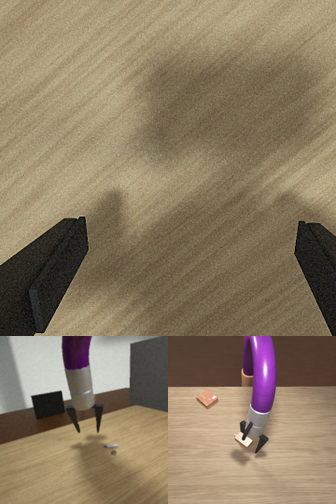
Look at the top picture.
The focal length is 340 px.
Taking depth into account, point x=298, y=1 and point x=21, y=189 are 147 mm apart.
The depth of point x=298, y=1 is 140 mm.
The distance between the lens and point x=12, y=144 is 156 mm.
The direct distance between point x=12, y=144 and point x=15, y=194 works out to 23 mm.
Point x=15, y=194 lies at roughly 159 mm from the camera.
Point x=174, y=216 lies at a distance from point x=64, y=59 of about 84 mm.
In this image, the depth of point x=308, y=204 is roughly 150 mm.
